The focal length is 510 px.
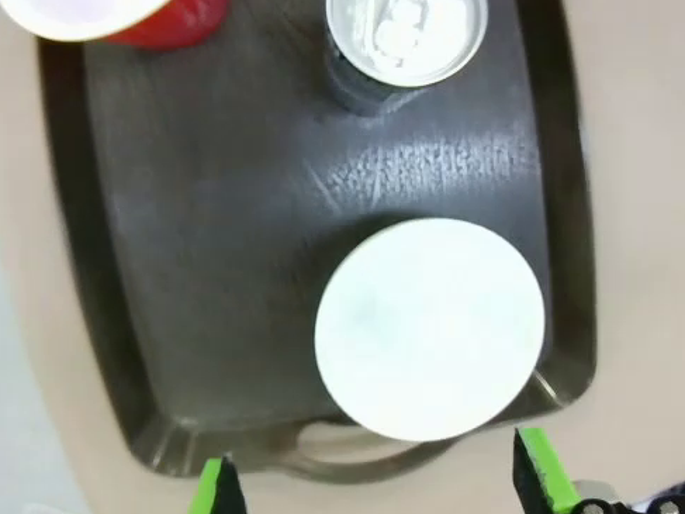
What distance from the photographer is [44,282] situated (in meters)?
0.267

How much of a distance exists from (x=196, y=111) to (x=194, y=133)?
0.011 metres

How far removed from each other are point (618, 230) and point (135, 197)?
1.000ft

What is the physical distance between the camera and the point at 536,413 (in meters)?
0.295

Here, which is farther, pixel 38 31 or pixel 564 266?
pixel 564 266

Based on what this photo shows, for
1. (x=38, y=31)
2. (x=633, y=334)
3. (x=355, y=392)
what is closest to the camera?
(x=38, y=31)

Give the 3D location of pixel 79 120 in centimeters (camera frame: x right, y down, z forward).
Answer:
(-14.2, -7.4, 24.4)

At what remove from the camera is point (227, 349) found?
11.12 inches

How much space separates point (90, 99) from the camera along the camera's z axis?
9.74 inches

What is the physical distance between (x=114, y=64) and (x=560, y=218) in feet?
0.870

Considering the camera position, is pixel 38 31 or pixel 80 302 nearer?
pixel 38 31

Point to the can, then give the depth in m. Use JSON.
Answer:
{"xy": [405, 16], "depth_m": 0.162}

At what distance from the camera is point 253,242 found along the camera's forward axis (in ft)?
0.887

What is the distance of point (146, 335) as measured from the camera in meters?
0.278

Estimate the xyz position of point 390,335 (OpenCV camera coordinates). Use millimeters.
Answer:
(22, 36, 230)

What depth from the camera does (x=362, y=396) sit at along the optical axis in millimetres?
232

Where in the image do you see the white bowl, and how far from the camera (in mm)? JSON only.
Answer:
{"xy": [429, 331], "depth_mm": 232}

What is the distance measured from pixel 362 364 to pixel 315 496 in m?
0.142

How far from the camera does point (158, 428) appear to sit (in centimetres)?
28.9
